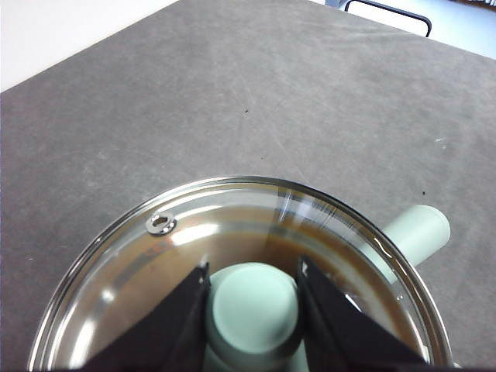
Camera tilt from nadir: 40 degrees
